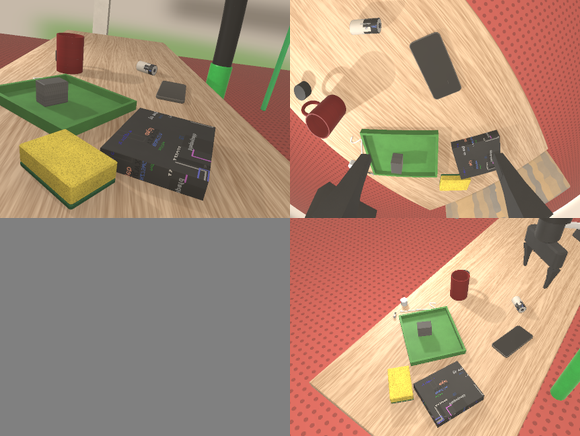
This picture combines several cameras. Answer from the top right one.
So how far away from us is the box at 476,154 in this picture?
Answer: 46.0 centimetres.
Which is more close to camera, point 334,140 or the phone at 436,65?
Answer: The phone at 436,65.
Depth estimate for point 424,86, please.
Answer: 38.2 centimetres.
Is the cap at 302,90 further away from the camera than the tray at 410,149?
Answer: No.
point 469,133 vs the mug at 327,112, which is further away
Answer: Point 469,133.
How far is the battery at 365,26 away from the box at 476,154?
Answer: 42.8 centimetres.
